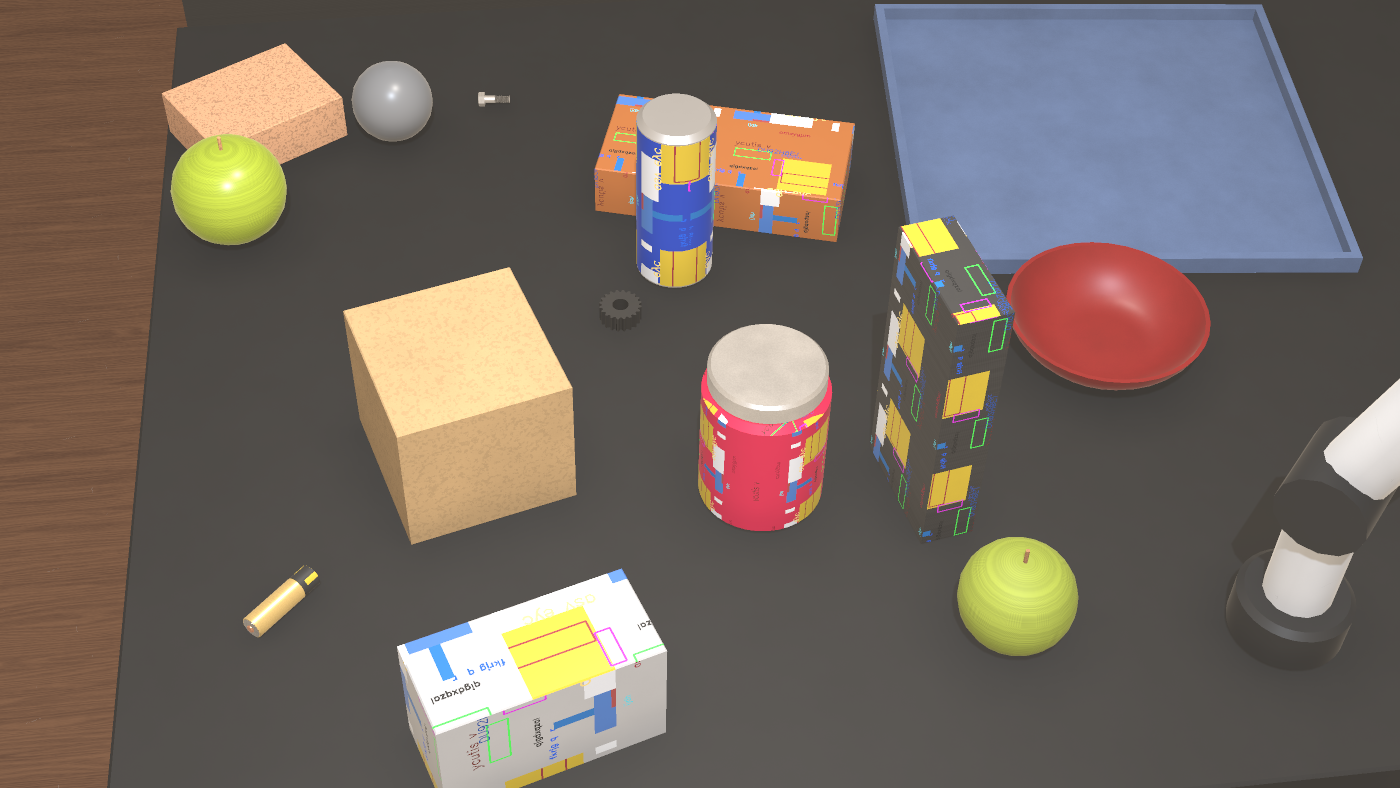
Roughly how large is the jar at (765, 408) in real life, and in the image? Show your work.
Physical size ≈ 12.8 cm
Edge pixels: (760, 530), (769, 324)
Size in the image = √((769 - 760)² + (530 - 324)²) = 206 px
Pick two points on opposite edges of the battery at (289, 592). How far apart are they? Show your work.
Physical size ≈ 5.3 cm
Edge pixels: (248, 630), (314, 571)
Size in the image = √((314 - 248)² + (630 - 571)²) = 89 px
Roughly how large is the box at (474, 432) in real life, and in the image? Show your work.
Physical size ≈ 14.7 cm
Edge pixels: (431, 288), (500, 517)
Size in the image = √((500 - 431)² + (517 - 288)²) = 239 px
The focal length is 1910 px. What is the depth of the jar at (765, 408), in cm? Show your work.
Distance from the camera = focal length × physical size / size in the image = 1910 × 12.8 / 206 = 118.7 cm
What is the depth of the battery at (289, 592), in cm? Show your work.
Distance from the camera = focal length × physical size / size in the image = 1910 × 5.3 / 89 = 113.7 cm
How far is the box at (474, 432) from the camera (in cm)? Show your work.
Distance from the camera = focal length × physical size / size in the image = 1910 × 14.7 / 239 = 117.5 cm
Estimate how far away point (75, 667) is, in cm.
214.5
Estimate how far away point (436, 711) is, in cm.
99.1
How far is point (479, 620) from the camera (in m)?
1.032
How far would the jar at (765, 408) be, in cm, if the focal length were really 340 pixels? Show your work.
Distance from the camera = focal length × physical size / size in the image = 340 × 12.8 / 206 = 21.1 cm
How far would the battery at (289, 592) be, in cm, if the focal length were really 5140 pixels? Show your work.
Distance from the camera = focal length × physical size / size in the image = 5140 × 5.3 / 89 = 306.1 cm
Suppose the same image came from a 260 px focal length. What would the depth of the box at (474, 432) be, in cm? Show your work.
Distance from the camera = focal length × physical size / size in the image = 260 × 14.7 / 239 = 16.0 cm
